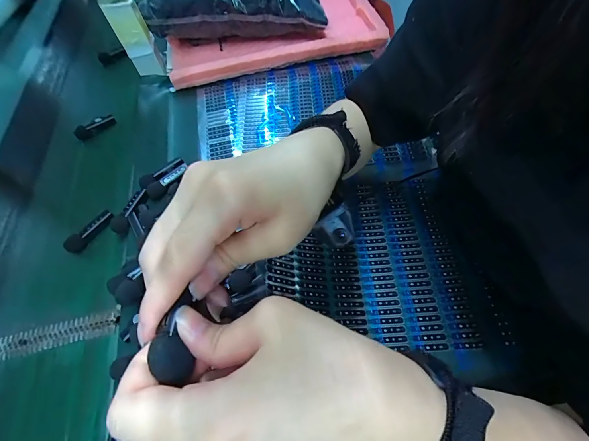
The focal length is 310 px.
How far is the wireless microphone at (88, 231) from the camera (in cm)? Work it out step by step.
Opposite edges: (65, 249), (113, 214)
Physical size across the view ≈ 7.5 cm
Size in the image = √((113 − 65)² + (249 − 214)²) = 59 px
Depth = focal length × physical size / size in the image = 310 × 7.5 / 59 = 39.4 cm
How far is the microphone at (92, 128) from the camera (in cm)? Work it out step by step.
Opposite edges: (75, 136), (114, 117)
Physical size across the view ≈ 6.9 cm
Size in the image = √((114 − 75)² + (136 − 117)²) = 43 px
Depth = focal length × physical size / size in the image = 310 × 6.9 / 43 = 49.7 cm
